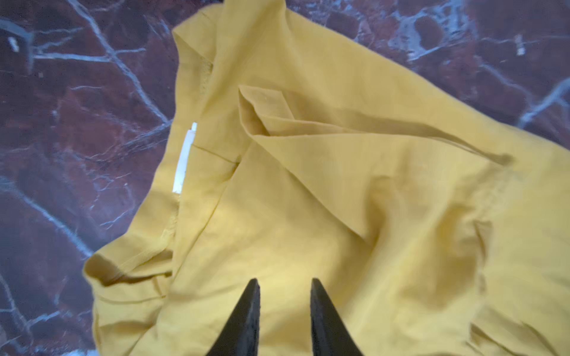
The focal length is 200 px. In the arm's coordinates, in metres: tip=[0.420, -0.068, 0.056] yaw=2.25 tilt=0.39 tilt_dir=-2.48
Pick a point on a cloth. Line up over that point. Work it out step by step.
Cloth: at (353, 181)
Where the gripper would land: (281, 255)
Gap right in the picture ≈ 0.043 m
Gap up in the picture ≈ 0.046 m
Picture right, in the arm's axes = (cos(yaw), sin(yaw)) = (cos(2.25), sin(2.25)) = (-0.628, 0.778)
Picture up, in the arm's axes = (-sin(yaw), cos(yaw)) = (-0.778, -0.628)
Move = gap right × picture right + gap up × picture up = 0.043 × (-0.628, 0.778) + 0.046 × (-0.778, -0.628) = (-0.063, 0.005) m
New position = tip + move = (0.420, -0.068) + (-0.063, 0.005) = (0.357, -0.063) m
Length of the move = √((-0.063)² + 0.005²) = 0.063 m
Lined up already (within 0.02 m)? 0.063 ≥ 0.02, so no
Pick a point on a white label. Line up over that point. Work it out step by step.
White label: at (183, 161)
Where the gripper would land: (281, 255)
Gap right in the picture ≈ -0.064 m
Gap up in the picture ≈ 0.058 m
Picture right, in the arm's axes = (cos(yaw), sin(yaw)) = (cos(2.25), sin(2.25)) = (-0.628, 0.778)
Picture up, in the arm's axes = (-sin(yaw), cos(yaw)) = (-0.778, -0.628)
Move = gap right × picture right + gap up × picture up = -0.064 × (-0.628, 0.778) + 0.058 × (-0.778, -0.628) = (-0.005, -0.086) m
New position = tip + move = (0.420, -0.068) + (-0.005, -0.086) = (0.415, -0.154) m
Length of the move = √((-0.005)² + (-0.086)²) = 0.086 m
Lined up already (within 0.02 m)? 0.086 ≥ 0.02, so no
